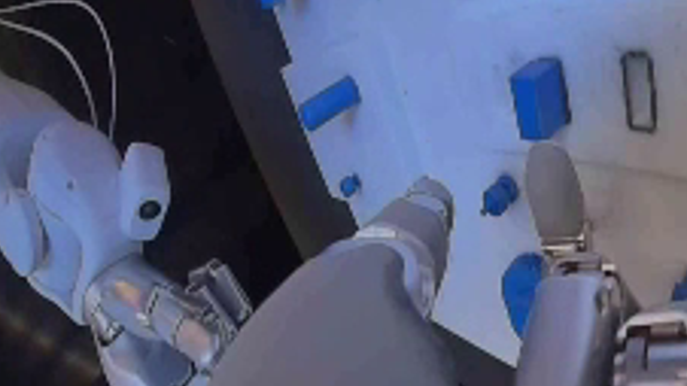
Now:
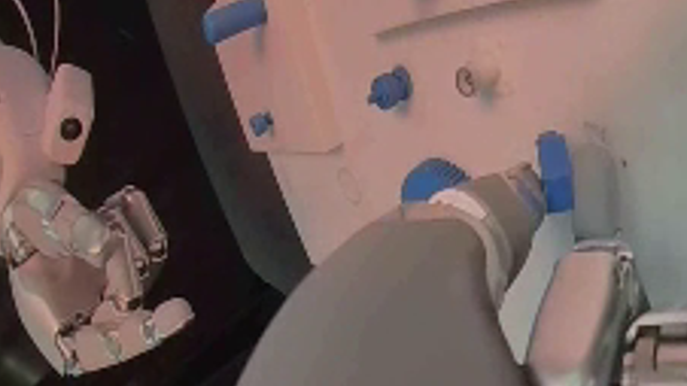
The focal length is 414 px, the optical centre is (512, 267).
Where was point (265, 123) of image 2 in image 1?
[354, 185]
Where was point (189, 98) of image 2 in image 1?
[250, 120]
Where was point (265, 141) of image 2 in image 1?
[352, 199]
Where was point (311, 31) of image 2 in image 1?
[409, 123]
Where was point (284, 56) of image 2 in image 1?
[377, 136]
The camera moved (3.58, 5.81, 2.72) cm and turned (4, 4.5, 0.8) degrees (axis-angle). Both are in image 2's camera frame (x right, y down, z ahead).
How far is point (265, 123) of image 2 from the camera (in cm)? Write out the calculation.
Same point in image 1: (354, 185)
Lens distortion: too large to triangulate
Estimated depth: about 26.7 cm
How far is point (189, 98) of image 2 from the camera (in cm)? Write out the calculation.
Same point in image 1: (250, 120)
Lens distortion: too large to triangulate
Estimated depth: about 43.5 cm
